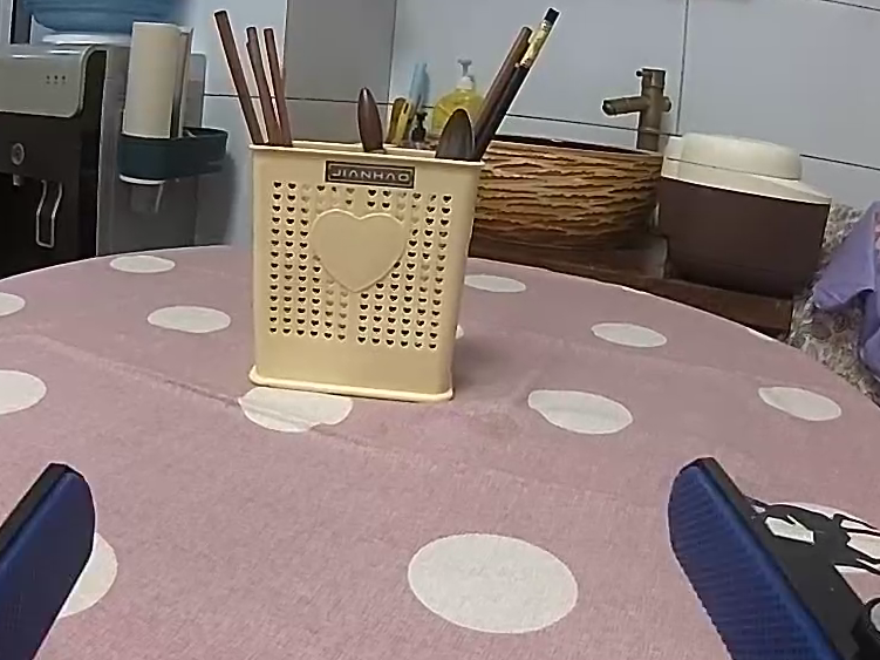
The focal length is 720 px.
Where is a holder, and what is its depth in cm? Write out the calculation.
Pixel: (362, 238)
Endpoints: (254, 262), (462, 279)
Size in pixels = √((462 - 254)² + (279 - 262)²) = 209 px
True size ≈ 12.9 cm
Distance from the camera = focal length · true size / size in pixels = 720 · 12.9 / 209 = 44.4 cm
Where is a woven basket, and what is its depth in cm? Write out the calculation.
Pixel: (544, 190)
Endpoints: (561, 244), (573, 144)
Size in pixels = √((573 - 561)² + (244 - 144)²) = 101 px
True size ≈ 14.0 cm
Distance from the camera = focal length · true size / size in pixels = 720 · 14.0 / 101 = 99.8 cm
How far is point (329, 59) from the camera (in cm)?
124.1
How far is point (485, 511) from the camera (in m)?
0.329
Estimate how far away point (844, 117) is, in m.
1.107
